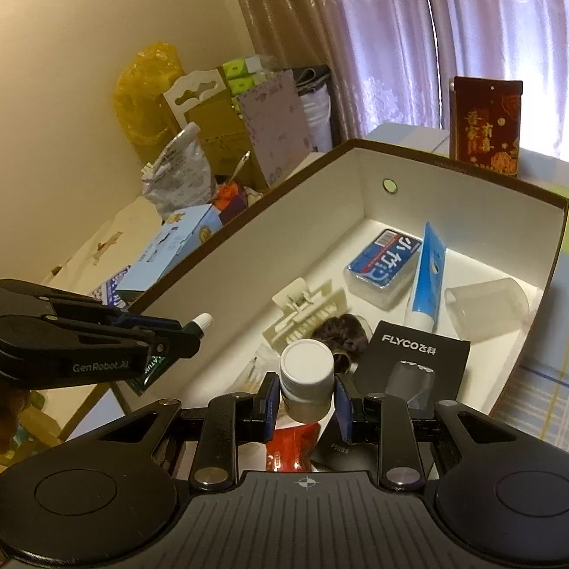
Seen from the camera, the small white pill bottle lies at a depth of 116 mm.
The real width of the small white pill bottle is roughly 21 mm.
